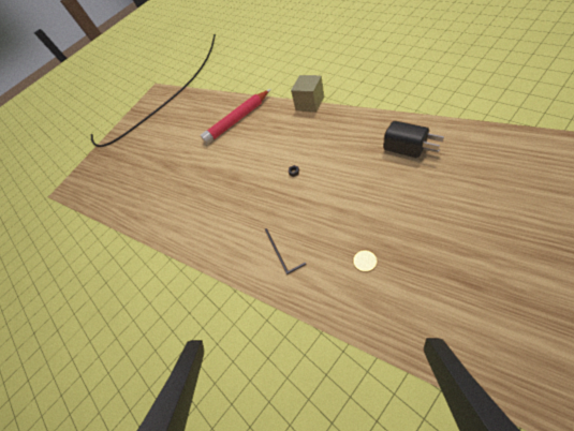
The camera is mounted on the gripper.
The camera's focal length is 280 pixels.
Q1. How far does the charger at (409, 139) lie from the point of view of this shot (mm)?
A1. 311mm

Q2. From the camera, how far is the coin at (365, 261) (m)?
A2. 0.276m

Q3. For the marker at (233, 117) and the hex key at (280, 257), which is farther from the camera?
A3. the marker

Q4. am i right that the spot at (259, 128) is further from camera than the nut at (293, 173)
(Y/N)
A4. Y

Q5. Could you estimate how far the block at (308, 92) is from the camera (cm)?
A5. 39.0cm

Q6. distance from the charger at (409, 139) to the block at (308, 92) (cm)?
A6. 15.3cm

